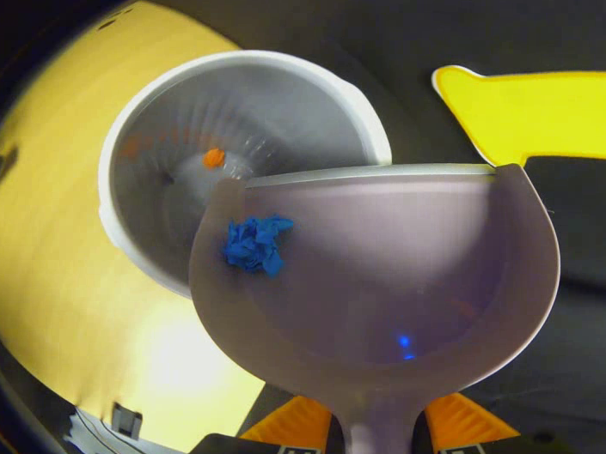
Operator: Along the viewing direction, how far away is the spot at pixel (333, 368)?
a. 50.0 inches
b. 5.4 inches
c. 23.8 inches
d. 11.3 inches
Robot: b.
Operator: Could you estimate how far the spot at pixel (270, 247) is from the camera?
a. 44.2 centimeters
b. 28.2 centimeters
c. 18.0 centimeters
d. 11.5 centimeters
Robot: c.
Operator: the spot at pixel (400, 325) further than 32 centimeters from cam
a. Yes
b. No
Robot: b.
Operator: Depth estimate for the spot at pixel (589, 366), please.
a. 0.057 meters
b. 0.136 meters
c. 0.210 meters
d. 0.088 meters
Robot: c.
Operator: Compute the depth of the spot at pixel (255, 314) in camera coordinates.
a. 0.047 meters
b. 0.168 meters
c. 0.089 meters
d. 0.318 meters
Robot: b.
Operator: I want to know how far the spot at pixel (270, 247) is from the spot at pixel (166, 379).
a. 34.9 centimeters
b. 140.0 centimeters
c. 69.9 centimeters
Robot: a.
